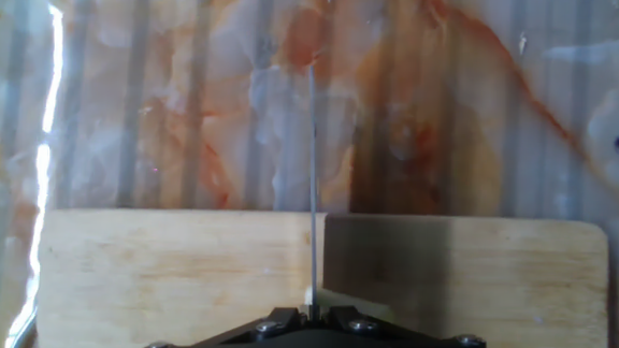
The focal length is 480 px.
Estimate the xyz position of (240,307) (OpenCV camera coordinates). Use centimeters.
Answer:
(-4.1, 7.8, 28.6)

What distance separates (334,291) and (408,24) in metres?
0.172

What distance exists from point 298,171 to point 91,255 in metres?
0.132

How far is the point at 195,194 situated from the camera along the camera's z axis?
31.0cm

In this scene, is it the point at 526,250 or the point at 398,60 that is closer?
the point at 526,250

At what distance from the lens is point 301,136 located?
30.7 centimetres

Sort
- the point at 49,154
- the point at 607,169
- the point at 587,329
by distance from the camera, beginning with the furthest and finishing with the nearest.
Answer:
the point at 49,154 → the point at 607,169 → the point at 587,329

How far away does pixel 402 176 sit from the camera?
0.301 meters

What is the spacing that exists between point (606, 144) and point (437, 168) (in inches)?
4.08

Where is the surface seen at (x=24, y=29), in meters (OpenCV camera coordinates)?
(-0.185, -0.094, 0.323)

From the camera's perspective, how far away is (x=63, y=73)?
0.320 m

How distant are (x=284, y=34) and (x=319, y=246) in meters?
0.136

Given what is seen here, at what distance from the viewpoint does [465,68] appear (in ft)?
0.990

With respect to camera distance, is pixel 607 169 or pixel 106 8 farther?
pixel 106 8

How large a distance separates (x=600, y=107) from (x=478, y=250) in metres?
0.119

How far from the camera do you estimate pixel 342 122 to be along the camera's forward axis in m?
0.305

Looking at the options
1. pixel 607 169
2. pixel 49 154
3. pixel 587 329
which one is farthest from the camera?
pixel 49 154

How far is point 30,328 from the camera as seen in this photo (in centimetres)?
31.2

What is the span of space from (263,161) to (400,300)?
0.118 meters

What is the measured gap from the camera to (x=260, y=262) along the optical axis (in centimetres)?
28.7

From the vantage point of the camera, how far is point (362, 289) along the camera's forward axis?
0.924 feet

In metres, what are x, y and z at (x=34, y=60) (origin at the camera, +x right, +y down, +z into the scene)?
(-0.177, -0.073, 0.321)

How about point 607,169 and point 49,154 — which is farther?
point 49,154
